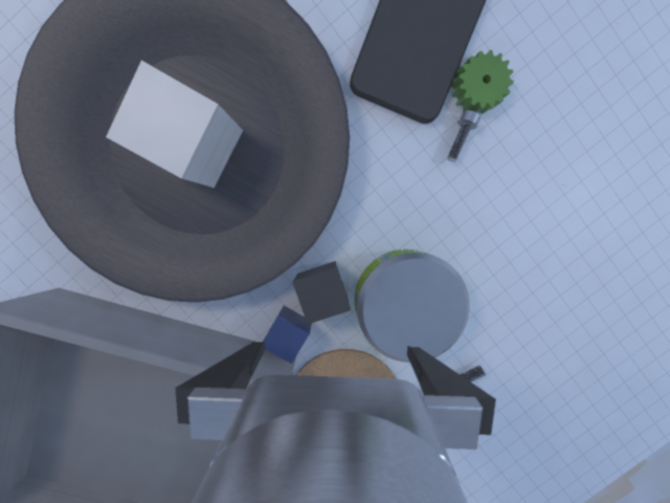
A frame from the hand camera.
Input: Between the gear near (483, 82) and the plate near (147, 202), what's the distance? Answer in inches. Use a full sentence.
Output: The plate near (147, 202) lies at a distance from the gear near (483, 82) of about 10.9 inches.
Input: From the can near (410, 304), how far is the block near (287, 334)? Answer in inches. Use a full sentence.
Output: Measured in 3D, the distance from the can near (410, 304) to the block near (287, 334) is 3.8 inches.
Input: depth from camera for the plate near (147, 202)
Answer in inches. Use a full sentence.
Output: As far as I can tell, the plate near (147, 202) is 9.1 inches from the camera.
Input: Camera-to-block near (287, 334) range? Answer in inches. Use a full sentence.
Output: From the lens, the block near (287, 334) is about 8.6 inches away.
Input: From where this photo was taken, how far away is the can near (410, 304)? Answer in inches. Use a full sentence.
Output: From the viewpoint of this photo, the can near (410, 304) is 8.3 inches away.
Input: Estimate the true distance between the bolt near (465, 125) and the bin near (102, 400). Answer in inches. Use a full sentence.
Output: The bolt near (465, 125) and the bin near (102, 400) are 14.9 inches apart.
